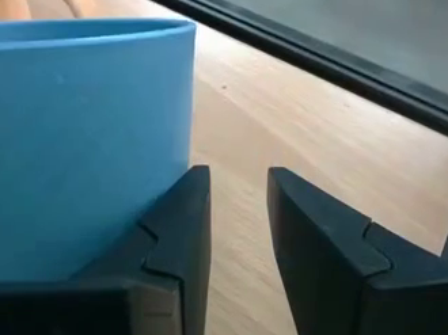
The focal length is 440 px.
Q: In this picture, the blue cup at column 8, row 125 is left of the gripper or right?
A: left
